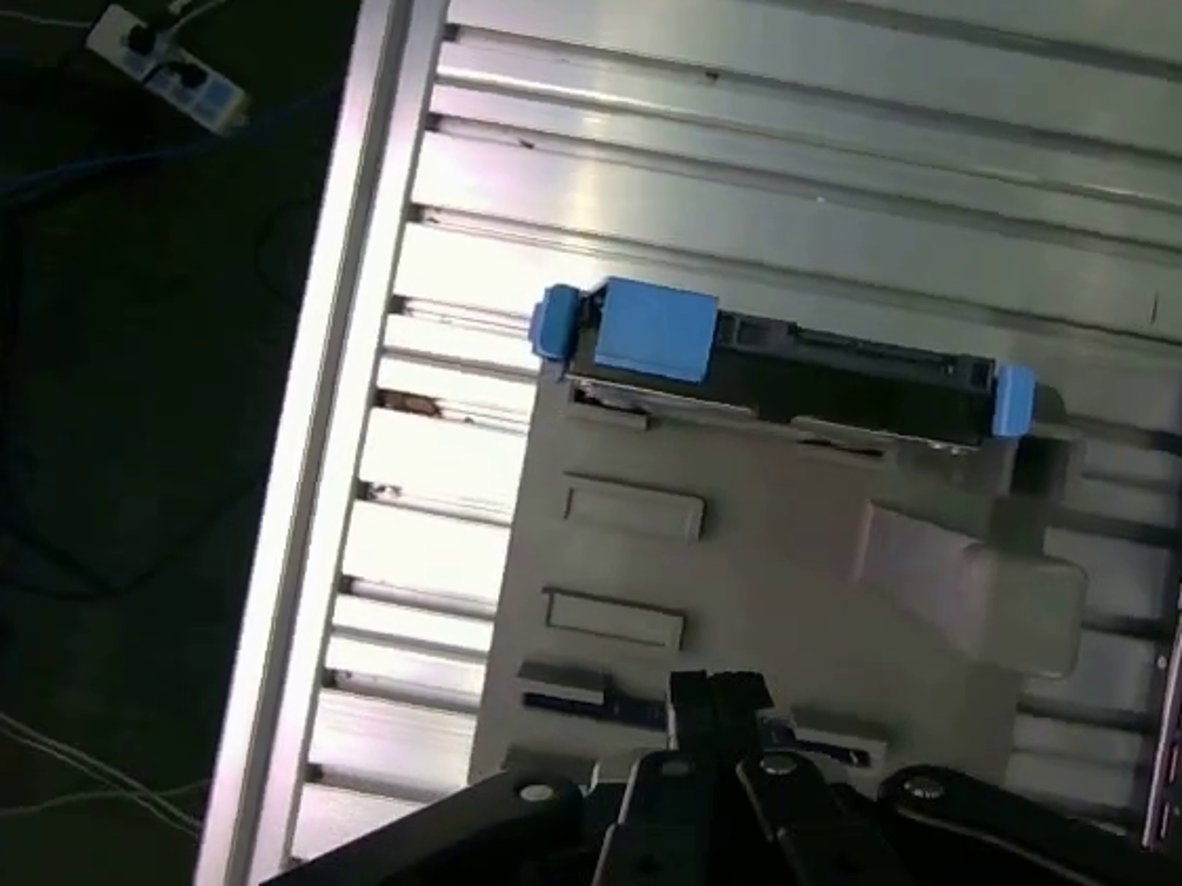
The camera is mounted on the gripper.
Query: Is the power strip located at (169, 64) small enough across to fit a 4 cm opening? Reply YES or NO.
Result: NO.
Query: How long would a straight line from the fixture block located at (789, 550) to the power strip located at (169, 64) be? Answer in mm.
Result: Somewhere around 1226 mm.
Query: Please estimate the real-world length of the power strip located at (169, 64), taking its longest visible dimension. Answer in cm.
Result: About 23.7 cm.
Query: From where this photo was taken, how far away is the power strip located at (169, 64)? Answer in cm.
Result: That's 116.5 cm.
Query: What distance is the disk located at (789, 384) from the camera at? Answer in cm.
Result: The disk located at (789, 384) sits about 19.9 cm away.
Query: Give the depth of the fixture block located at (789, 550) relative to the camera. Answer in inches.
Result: That's 13.5 in.
